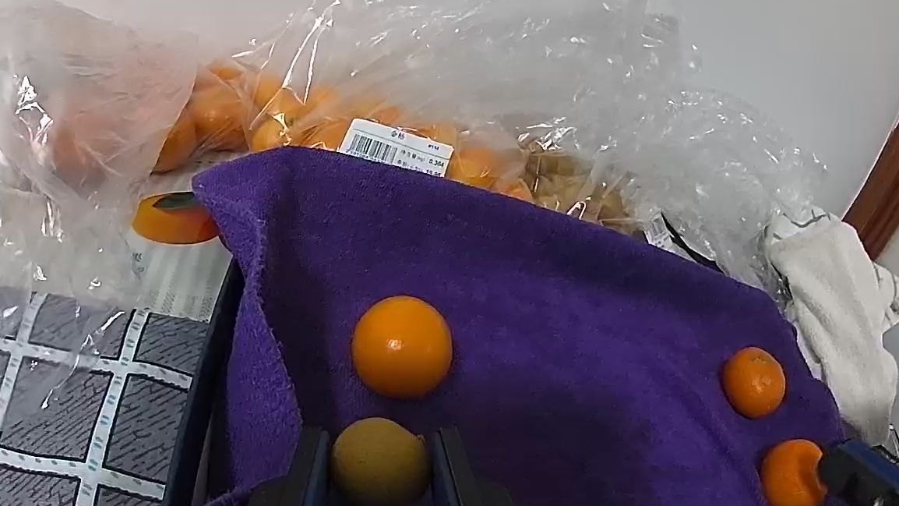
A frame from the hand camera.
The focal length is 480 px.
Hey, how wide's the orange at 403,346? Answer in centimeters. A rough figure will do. 3
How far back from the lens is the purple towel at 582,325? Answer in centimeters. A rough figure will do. 22
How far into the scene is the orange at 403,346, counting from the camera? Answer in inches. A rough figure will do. 6
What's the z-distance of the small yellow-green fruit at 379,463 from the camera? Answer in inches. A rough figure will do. 4
